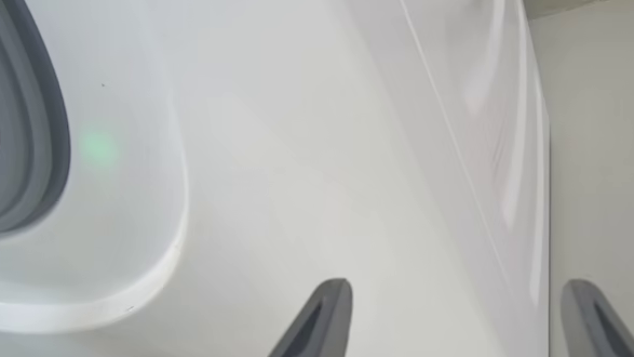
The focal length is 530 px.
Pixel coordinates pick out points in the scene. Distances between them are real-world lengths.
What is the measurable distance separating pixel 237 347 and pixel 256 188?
15.3cm

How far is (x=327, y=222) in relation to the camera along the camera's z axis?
9.24 inches

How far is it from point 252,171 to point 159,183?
0.215 ft

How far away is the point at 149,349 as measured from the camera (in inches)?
14.83

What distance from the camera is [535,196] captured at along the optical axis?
0.440 meters

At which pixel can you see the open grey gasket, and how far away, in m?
(19, 103), 0.265 m

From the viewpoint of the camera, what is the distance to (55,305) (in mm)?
398

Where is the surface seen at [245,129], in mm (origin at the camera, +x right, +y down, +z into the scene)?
(-26, -18, 211)

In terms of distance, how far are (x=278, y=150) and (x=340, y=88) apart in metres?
0.043

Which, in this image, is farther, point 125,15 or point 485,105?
point 485,105

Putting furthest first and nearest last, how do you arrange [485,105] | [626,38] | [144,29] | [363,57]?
[626,38], [485,105], [144,29], [363,57]

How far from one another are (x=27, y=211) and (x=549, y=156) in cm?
48.3

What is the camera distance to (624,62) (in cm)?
62.6

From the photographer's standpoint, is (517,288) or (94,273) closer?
(517,288)

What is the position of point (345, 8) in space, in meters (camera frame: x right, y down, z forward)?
(0.009, -0.052, 0.168)

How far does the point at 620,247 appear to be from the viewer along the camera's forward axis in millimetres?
441

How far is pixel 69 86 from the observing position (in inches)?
10.05

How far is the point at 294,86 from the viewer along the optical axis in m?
0.190
